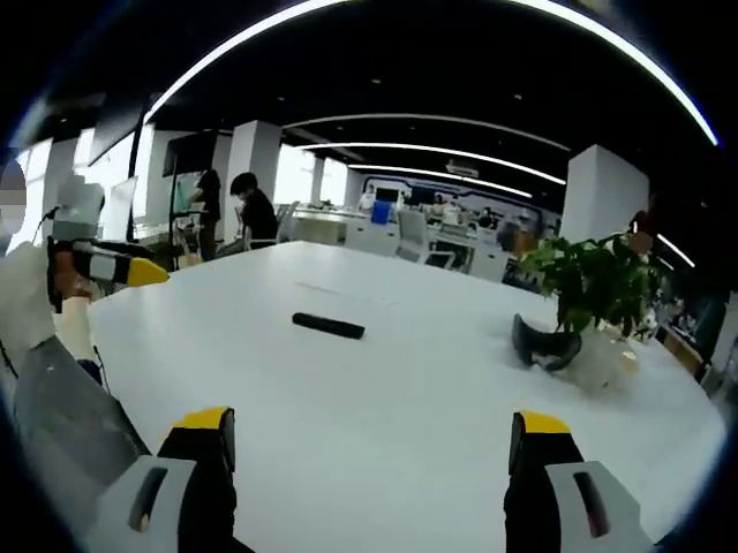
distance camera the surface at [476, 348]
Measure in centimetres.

46.7 centimetres

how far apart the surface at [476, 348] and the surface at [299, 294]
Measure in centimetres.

45.4 centimetres

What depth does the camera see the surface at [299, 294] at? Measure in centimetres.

62.4 centimetres

